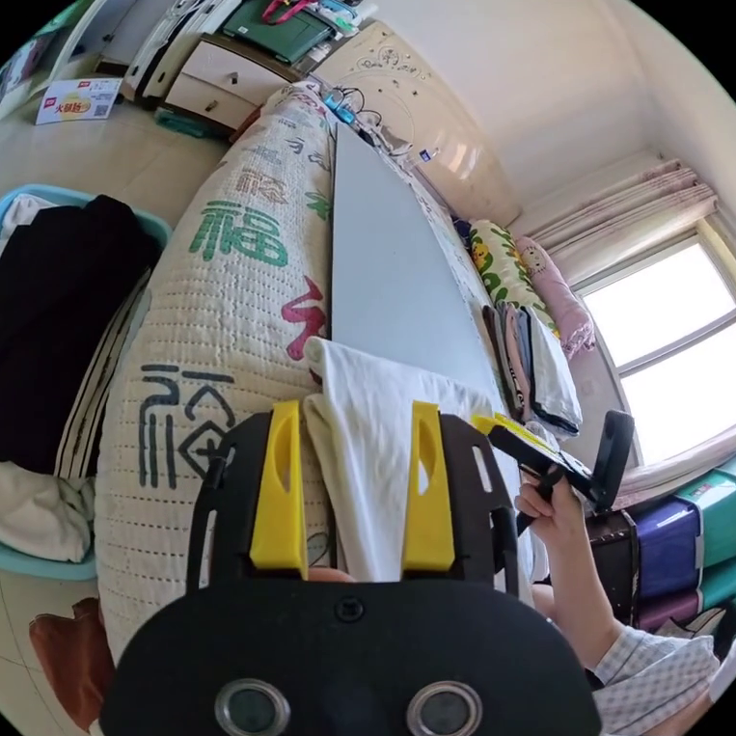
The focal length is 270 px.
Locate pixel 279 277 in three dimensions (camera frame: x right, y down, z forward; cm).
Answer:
(-7.8, -8.2, 22.8)

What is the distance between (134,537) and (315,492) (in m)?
0.11

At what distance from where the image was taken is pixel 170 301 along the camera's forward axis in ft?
0.52

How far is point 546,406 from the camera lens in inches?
26.77

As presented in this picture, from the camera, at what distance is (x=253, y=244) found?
0.23 metres

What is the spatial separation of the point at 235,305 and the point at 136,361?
0.08m

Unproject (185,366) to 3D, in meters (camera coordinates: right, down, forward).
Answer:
(-0.111, -0.003, 0.143)

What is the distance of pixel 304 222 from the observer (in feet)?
1.04

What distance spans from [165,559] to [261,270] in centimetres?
22.0

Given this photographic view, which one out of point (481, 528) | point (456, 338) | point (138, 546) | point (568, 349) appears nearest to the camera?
point (481, 528)

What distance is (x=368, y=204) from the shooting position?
0.49 m

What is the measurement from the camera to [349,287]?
0.28 meters

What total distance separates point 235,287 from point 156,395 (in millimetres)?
101

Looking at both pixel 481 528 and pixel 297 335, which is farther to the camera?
pixel 297 335

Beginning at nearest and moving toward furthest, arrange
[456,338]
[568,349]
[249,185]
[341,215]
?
[249,185]
[341,215]
[456,338]
[568,349]

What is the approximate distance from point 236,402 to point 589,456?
2.04m

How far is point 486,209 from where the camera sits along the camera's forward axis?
204.6cm

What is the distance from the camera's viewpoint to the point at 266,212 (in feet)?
0.88

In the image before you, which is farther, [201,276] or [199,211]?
[199,211]

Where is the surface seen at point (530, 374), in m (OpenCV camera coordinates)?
(0.483, 0.011, 0.729)

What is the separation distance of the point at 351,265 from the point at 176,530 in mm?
303

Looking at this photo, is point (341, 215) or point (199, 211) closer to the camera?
point (199, 211)

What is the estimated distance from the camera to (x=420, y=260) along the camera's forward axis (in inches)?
21.84
